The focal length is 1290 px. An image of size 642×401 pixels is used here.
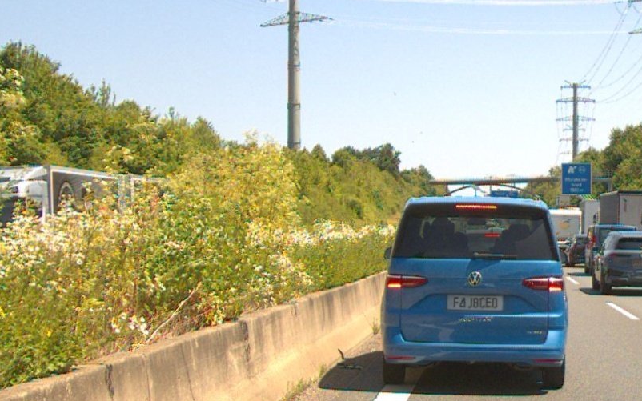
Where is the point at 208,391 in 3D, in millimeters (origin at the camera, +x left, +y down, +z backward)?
(783, 1285, -9260)

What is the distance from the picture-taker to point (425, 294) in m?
12.5

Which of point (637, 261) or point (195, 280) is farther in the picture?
point (637, 261)

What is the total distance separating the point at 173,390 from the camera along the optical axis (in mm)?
8285

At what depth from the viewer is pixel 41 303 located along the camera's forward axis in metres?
6.94

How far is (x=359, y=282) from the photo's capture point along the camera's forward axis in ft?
63.6

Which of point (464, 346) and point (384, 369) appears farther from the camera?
point (384, 369)

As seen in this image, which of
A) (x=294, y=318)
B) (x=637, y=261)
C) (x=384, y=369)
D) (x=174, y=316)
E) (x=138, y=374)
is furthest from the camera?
(x=637, y=261)

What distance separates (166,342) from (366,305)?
11.3 meters

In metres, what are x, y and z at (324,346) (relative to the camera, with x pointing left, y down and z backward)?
(-0.04, 1.60, -14.99)

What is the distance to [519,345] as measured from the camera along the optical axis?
12363mm

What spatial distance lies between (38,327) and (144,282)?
1.82 metres

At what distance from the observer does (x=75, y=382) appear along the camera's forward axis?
6.56 meters

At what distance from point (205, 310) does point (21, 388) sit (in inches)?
140

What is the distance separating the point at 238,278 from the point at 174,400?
2.72m

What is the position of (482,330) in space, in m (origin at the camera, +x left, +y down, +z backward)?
(-1.55, 1.19, -12.41)

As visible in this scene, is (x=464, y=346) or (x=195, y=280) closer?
(x=195, y=280)

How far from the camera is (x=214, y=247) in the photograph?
10.1 m

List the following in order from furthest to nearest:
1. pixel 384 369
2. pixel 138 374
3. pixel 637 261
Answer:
pixel 637 261 > pixel 384 369 > pixel 138 374

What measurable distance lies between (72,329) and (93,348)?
0.26m

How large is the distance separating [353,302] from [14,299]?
11.1 m

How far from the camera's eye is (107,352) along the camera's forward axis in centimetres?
794

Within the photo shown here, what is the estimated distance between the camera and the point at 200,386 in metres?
9.04
